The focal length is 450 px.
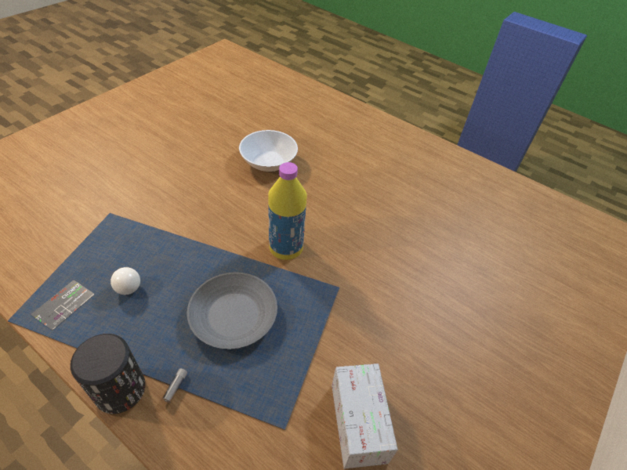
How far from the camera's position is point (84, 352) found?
23.56 inches

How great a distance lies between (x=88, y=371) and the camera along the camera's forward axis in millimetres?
581

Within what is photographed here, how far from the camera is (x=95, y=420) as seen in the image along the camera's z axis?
1491 mm

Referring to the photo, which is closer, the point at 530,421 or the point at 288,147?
the point at 530,421

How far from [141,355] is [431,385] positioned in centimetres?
46.6

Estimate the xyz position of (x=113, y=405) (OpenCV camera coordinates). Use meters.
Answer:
(-0.281, 0.239, 0.628)

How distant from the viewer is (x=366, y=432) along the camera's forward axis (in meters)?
0.597

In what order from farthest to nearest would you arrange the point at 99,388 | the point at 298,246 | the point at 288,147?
1. the point at 288,147
2. the point at 298,246
3. the point at 99,388

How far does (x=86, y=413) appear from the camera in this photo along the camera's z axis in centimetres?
150.5

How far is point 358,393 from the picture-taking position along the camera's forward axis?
63.1 cm

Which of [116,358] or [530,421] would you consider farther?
[530,421]

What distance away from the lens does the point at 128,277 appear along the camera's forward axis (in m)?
0.761

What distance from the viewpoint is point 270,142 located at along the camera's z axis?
1.078 metres

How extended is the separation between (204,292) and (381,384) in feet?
1.115

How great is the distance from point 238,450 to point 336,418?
0.148m

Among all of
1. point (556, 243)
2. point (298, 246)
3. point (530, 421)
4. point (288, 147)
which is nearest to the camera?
point (530, 421)

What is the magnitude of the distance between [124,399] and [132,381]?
30 mm

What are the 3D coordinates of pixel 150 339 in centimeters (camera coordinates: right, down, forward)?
(-26.8, 17.2, 73.6)

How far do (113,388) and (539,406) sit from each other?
63.5 cm

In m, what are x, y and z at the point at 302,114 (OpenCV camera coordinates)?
(-0.030, -0.321, 1.196)

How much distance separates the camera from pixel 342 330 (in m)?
0.771

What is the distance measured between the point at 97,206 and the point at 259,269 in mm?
377

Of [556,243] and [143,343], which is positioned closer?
[143,343]
